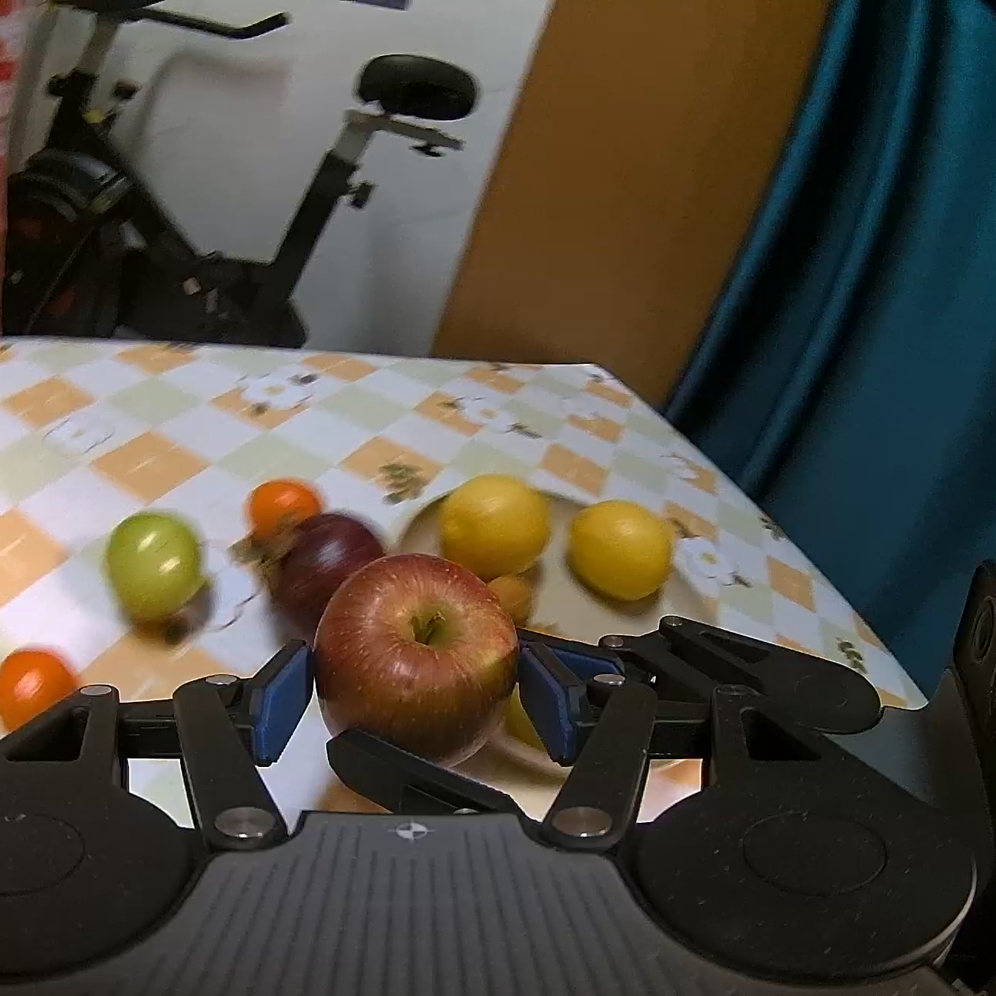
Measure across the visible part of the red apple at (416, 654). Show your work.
Physical size ≈ 5.3 cm
Opposite edges: (318, 625), (515, 683)
Size in pixels = √((515 - 318)² + (683 - 625)²) = 205 px
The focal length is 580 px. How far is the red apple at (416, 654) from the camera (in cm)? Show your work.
Depth = focal length × physical size / size in pixels = 580 × 5.3 / 205 = 15.0 cm
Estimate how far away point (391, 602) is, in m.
0.145
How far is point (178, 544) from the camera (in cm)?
22.8
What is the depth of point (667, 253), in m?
0.589
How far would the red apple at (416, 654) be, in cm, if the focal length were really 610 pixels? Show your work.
Depth = focal length × physical size / size in pixels = 610 × 5.3 / 205 = 15.8 cm
